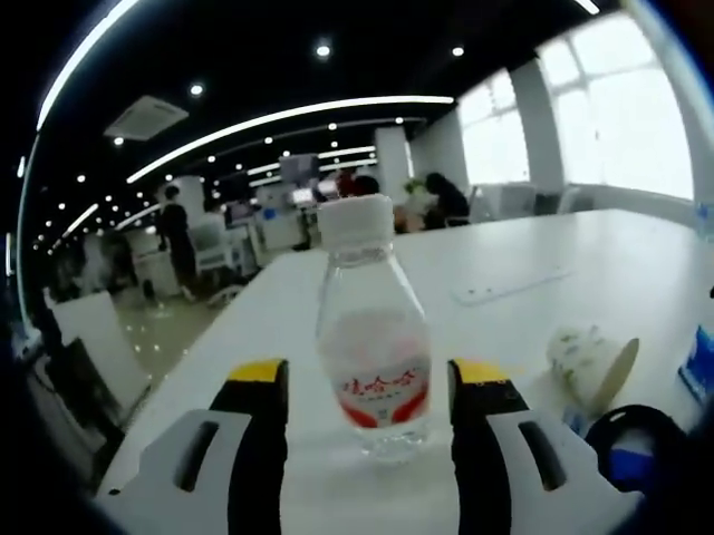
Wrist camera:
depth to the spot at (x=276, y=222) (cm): 440.9
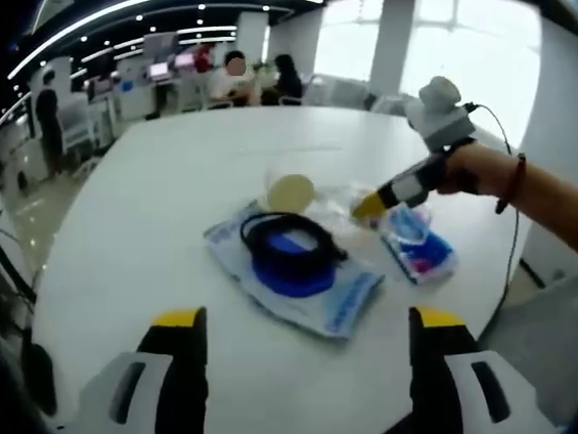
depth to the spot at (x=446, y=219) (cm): 37.0
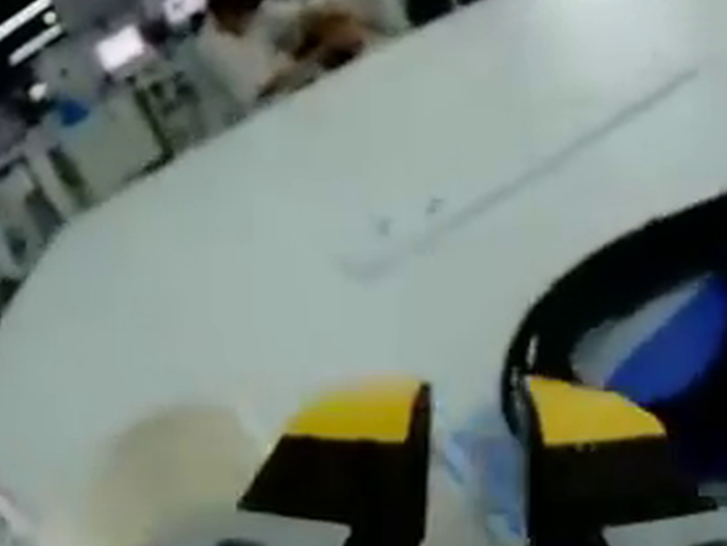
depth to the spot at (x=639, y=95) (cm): 32.1
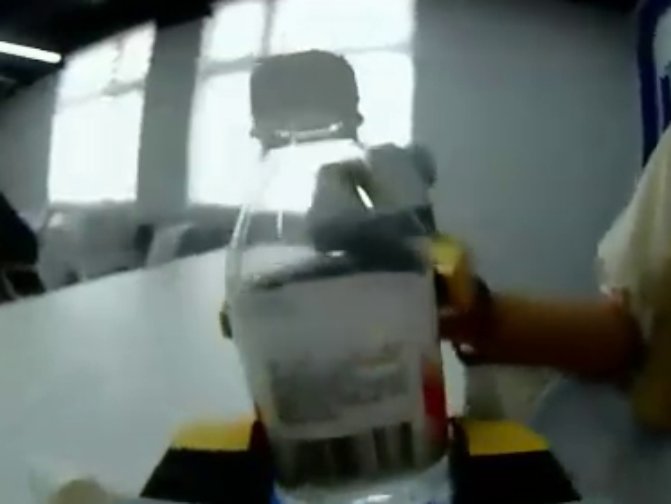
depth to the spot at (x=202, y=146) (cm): 275.0
